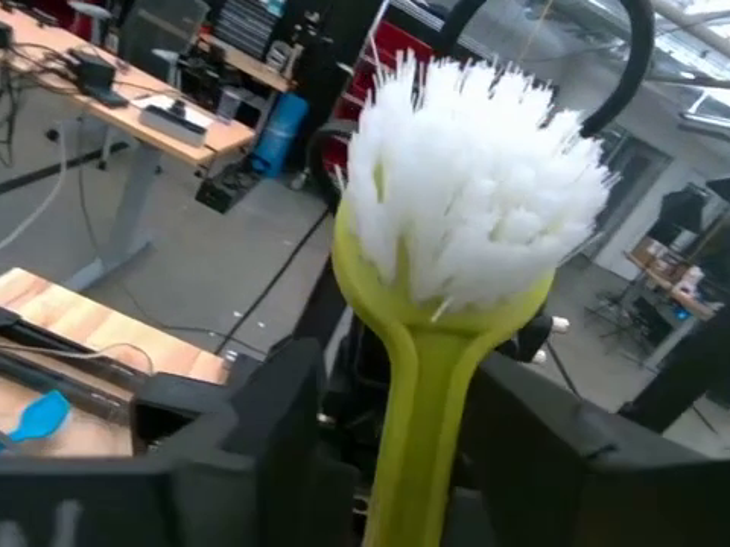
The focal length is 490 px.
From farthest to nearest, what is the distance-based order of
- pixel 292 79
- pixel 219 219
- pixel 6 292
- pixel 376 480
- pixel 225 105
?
pixel 292 79, pixel 219 219, pixel 225 105, pixel 6 292, pixel 376 480

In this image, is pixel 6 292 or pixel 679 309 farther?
pixel 679 309

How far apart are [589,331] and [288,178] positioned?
10.591 feet

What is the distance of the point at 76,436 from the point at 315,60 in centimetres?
422.8

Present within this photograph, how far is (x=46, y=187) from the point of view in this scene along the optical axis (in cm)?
247.1

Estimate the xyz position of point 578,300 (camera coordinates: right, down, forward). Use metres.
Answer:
(2.241, 0.281, 5.258)

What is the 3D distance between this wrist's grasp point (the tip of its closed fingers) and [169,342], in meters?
0.66

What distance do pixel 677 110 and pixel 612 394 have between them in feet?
10.14

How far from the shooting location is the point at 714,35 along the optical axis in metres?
4.49

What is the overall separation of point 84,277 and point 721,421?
5.10 metres

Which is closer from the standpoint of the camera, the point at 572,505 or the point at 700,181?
the point at 572,505

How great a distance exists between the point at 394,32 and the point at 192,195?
2.37 metres

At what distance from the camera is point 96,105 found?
5.122 ft

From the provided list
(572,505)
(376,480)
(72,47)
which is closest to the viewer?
(572,505)

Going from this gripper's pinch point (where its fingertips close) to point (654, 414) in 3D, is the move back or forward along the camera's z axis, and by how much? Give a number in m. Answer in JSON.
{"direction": "forward", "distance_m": 0.422}

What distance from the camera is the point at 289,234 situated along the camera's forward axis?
11.682 ft

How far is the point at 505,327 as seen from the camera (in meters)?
0.09

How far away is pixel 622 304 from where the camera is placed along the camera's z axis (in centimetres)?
512.3

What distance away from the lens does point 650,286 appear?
4.89 m

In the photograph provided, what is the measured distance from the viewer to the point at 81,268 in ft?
6.84

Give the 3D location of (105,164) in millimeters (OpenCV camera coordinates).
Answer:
(-1638, -686, 3032)

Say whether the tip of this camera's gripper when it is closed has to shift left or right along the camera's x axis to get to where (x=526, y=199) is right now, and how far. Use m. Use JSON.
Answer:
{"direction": "right", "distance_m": 0.020}

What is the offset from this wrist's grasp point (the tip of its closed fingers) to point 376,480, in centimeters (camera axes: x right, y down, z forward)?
(-0.4, 1.7, -2.3)

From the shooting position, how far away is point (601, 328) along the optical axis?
509.2 cm

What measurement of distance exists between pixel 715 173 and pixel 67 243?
18.331 feet

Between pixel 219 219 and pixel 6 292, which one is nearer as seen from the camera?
pixel 6 292

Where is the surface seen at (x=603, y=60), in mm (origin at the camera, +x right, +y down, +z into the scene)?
(2206, -1985, 4652)
